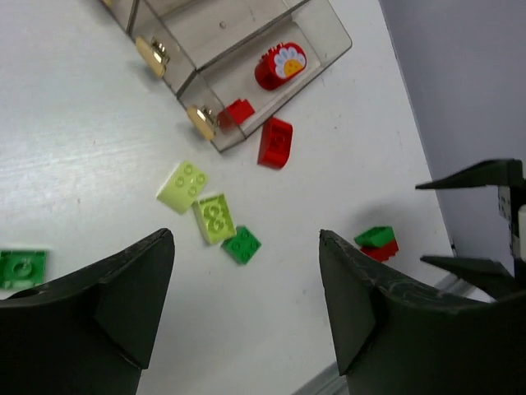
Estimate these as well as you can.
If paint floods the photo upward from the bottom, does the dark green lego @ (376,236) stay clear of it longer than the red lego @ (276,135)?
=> no
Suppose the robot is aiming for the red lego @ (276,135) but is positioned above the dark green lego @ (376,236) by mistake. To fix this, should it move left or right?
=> left
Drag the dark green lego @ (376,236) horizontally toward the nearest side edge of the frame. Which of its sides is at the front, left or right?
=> right
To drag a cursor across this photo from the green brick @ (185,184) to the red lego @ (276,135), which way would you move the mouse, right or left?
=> right
